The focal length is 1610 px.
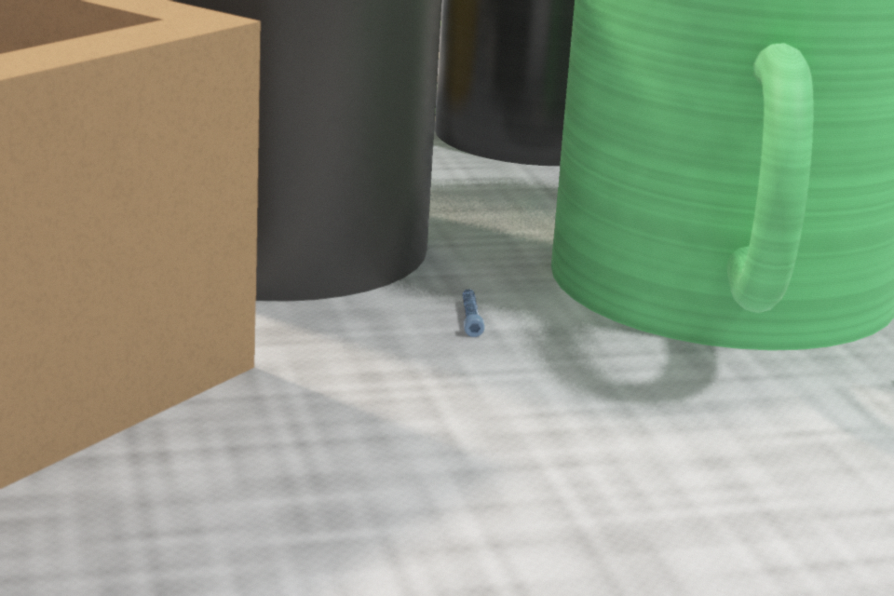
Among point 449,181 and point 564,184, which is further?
point 449,181

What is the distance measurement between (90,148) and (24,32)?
0.063 m

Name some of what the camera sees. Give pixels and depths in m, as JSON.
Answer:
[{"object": "mug", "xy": [699, 167], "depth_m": 0.357}]

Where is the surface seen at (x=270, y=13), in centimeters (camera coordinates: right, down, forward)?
(-3.9, -6.2, 35.4)

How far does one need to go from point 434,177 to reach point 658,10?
136 millimetres

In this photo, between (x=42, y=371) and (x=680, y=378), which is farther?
(x=680, y=378)

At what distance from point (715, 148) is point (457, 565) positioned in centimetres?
12.5

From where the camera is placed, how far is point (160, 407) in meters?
0.323

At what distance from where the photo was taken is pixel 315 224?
375 mm

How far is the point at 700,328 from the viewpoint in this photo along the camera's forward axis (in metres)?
0.370

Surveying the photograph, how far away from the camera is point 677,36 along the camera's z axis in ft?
1.149

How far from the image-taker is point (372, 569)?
27.4 centimetres

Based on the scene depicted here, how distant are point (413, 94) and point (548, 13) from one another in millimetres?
106

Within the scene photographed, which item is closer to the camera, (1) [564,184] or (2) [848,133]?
(2) [848,133]

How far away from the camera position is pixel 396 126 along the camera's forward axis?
379mm

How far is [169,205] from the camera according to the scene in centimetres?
30.9

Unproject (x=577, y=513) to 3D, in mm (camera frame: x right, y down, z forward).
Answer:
(24, 40, 296)

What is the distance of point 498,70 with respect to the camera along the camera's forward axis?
0.484m
